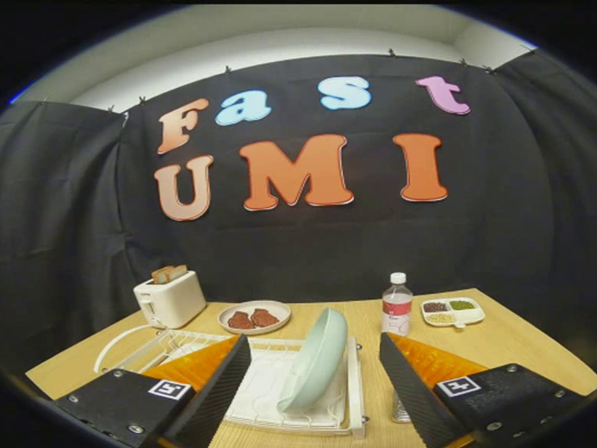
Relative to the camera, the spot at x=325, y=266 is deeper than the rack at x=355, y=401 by 57.1 centimetres.
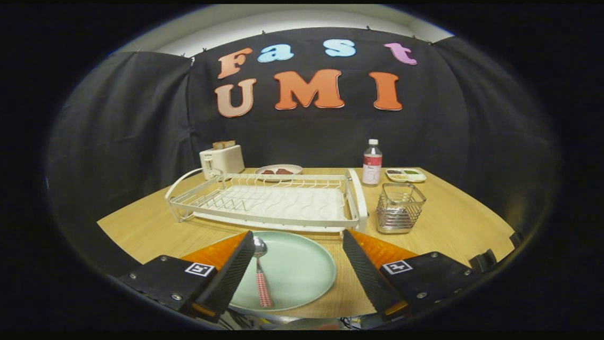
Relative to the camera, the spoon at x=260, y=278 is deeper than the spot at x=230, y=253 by 8.5 centimetres.
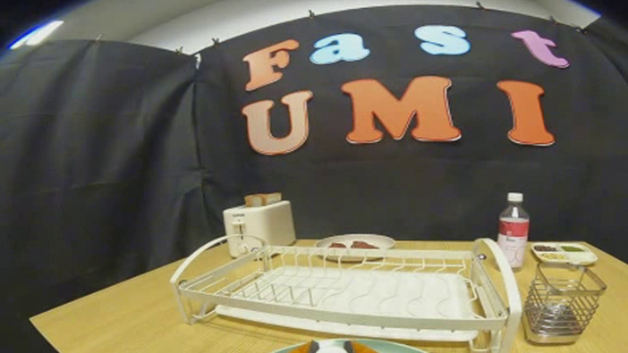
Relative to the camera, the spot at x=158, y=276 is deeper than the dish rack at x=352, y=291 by 20.8 centimetres.
